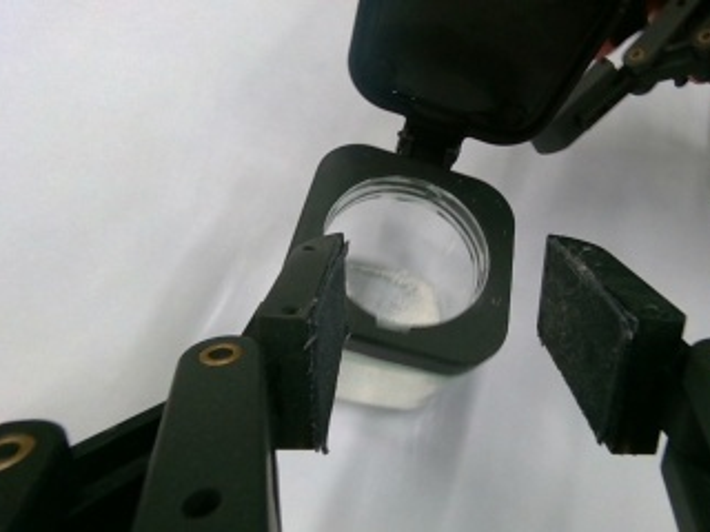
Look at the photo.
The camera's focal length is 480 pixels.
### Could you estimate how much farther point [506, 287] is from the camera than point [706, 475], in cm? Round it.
9 centimetres.

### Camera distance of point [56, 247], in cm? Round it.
23 centimetres.

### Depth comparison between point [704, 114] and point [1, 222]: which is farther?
Point [704, 114].

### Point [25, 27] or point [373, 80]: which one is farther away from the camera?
Point [25, 27].

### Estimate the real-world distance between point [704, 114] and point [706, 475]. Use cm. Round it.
39 centimetres.

